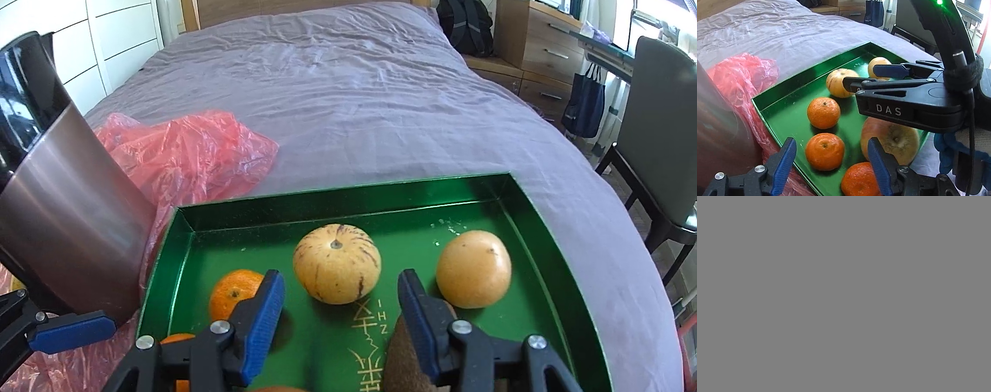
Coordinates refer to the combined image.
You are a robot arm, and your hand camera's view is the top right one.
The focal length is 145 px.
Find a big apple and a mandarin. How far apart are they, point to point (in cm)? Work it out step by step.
Big apple: at (894, 144), depth ~ 13.1 cm
Mandarin: at (824, 151), depth ~ 14.5 cm
Gap in the image plane ~ 7.0 cm
Depth gap = 14.5 - 13.1 = 1.4 cm
Distance = sqrt(gap in the image plane**2 + depth gap**2) = sqrt(7.0**2 + 1.4**2) = 7.1 cm
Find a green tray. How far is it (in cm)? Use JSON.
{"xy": [782, 109], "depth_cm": 22.5}
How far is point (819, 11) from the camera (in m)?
1.28
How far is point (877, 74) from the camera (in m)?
0.20
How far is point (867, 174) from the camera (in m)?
0.12
